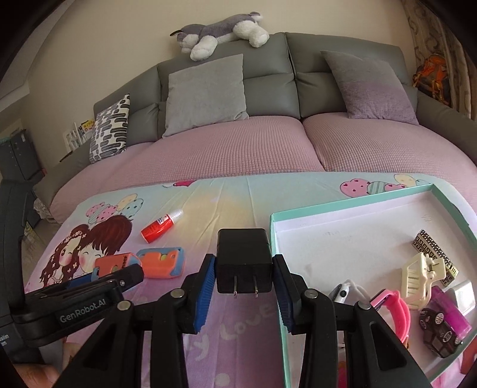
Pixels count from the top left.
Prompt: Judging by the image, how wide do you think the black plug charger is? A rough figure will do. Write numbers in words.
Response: Four centimetres

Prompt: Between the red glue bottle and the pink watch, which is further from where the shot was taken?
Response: The red glue bottle

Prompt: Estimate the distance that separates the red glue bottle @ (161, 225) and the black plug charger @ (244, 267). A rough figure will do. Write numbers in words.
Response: Nineteen centimetres

